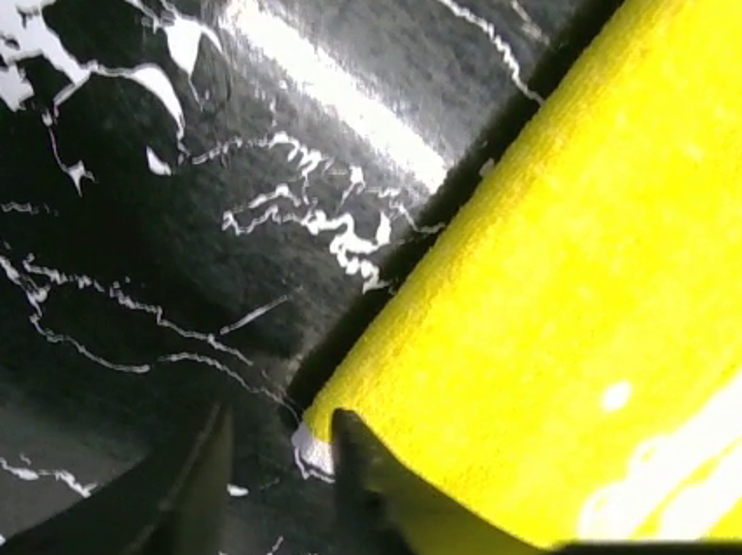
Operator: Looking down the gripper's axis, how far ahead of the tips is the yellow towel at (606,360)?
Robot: 29 mm
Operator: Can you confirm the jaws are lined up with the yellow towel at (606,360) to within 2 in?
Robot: no
